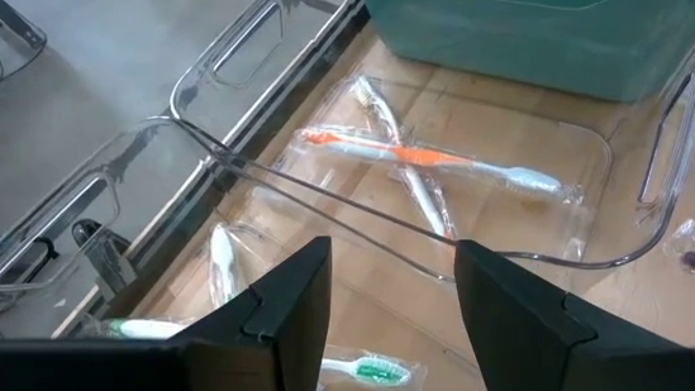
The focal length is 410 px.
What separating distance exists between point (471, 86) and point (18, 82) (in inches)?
110.14

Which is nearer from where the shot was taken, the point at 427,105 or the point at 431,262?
the point at 431,262

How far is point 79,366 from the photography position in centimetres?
3.5

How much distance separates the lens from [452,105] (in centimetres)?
32.5

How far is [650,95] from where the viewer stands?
0.282m

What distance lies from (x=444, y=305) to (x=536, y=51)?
18.4cm

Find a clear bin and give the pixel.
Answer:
(661,152)

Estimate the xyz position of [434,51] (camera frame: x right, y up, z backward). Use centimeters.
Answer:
(7.2, 11.8, -33.3)

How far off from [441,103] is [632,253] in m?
0.172

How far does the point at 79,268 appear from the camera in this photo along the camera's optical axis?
0.905 feet

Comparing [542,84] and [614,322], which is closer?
[614,322]

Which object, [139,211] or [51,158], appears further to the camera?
[51,158]

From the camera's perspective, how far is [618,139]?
27.4 cm

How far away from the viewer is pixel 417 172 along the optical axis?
28.6cm

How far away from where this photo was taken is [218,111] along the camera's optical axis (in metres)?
0.301

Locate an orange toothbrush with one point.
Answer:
(395, 156)

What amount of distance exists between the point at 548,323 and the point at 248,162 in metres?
0.296

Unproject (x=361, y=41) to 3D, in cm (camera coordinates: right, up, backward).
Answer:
(1.3, 14.7, -39.0)

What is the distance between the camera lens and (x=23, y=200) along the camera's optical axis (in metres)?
1.755
